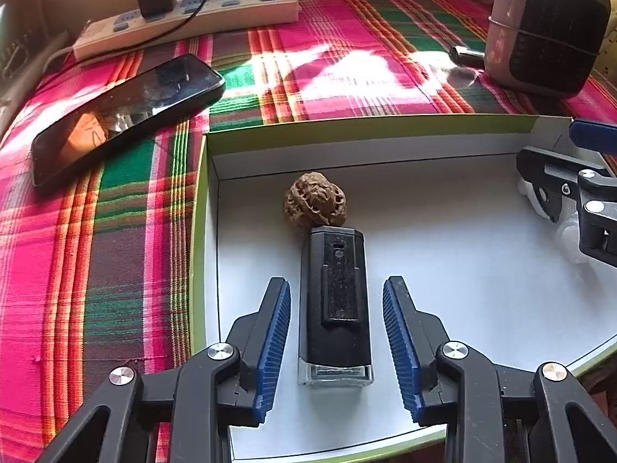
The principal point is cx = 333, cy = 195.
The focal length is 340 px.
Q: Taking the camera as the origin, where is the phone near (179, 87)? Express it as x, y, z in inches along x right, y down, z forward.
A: (-4.5, -3.3, 8.6)
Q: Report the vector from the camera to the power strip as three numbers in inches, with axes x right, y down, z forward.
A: (-2.8, -7.8, 11.6)
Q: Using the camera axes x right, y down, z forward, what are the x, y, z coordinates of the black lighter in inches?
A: (0.0, 1.4, 4.9)
